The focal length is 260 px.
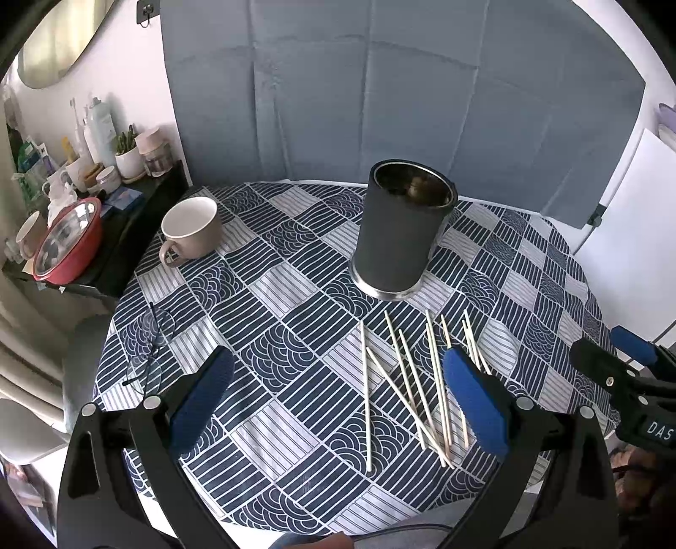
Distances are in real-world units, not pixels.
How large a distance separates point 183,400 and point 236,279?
32.3 cm

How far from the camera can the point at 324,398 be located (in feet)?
0.909

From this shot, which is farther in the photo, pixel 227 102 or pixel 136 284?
pixel 227 102

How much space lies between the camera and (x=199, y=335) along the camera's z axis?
30.9cm

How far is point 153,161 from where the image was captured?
40.7 cm

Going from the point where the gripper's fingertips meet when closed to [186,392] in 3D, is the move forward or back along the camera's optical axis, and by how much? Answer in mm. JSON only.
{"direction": "back", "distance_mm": 60}

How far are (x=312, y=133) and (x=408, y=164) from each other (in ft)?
0.773

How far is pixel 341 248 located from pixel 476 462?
14.88 inches

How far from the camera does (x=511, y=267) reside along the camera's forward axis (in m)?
0.436

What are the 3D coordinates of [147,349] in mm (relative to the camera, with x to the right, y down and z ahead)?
(-263, 104, 281)

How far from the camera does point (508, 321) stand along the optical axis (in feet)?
1.164

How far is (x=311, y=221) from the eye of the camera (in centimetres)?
46.0

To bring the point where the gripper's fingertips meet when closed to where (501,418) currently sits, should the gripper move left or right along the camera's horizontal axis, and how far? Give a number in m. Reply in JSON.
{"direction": "right", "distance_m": 0.051}

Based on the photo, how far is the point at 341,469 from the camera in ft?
0.739

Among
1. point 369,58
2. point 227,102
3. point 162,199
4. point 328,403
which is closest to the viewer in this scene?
point 328,403

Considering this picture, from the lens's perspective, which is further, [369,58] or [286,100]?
[286,100]

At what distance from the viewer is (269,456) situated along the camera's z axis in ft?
0.747

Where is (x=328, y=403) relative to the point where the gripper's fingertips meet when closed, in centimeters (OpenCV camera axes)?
(-0.9, 11.3, 14.4)

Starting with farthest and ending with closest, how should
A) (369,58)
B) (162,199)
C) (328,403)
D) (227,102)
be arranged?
(162,199) > (227,102) > (369,58) > (328,403)

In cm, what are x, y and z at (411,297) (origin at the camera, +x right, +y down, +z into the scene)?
(11.1, 3.4, 37.5)

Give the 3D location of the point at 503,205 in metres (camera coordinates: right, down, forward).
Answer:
(0.433, -0.181, 0.560)

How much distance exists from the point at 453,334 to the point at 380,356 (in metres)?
0.116

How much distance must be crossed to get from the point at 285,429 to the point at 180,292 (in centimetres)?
25.2

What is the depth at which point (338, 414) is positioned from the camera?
267 millimetres

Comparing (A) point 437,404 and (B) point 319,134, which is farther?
(B) point 319,134

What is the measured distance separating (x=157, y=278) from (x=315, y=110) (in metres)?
0.405

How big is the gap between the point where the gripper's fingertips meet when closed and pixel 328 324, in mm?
211
